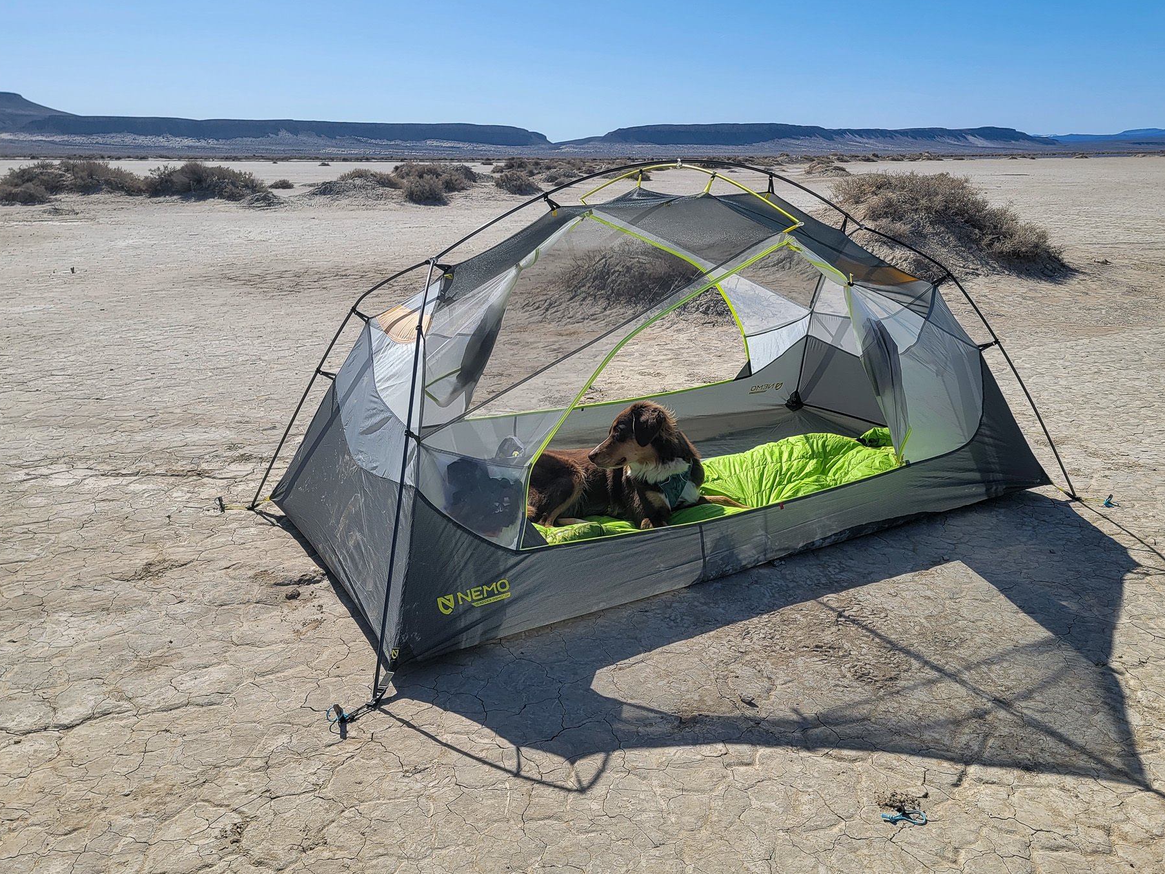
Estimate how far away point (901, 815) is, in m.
3.113
